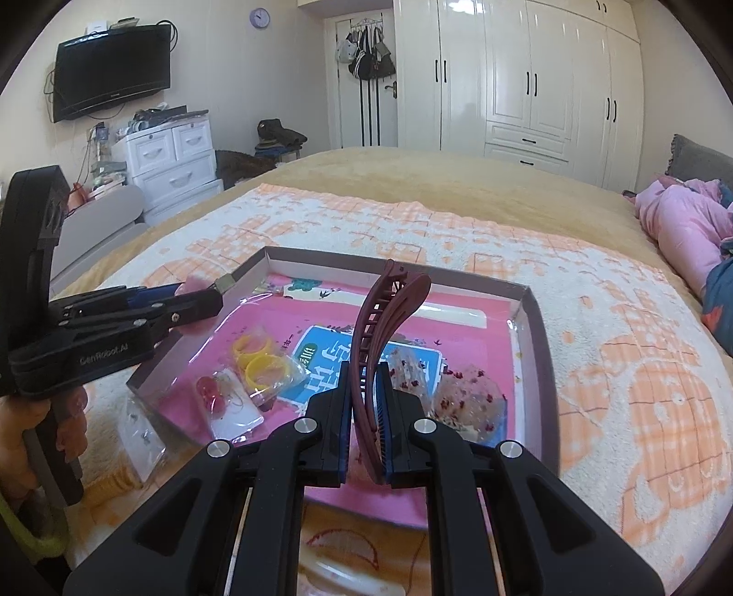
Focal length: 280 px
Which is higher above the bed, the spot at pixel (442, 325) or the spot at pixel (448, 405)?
The spot at pixel (448, 405).
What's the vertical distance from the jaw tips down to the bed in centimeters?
7 cm.
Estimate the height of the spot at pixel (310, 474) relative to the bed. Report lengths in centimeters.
10 cm.
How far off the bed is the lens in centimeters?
18 cm.
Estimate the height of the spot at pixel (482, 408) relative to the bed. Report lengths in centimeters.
4 cm.
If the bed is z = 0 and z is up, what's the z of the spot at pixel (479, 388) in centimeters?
5 cm.
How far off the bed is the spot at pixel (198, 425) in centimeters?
0 cm.
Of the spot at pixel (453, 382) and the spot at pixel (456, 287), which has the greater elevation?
The spot at pixel (453, 382).
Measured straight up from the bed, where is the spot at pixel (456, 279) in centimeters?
3 cm.
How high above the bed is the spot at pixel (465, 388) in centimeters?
5 cm.
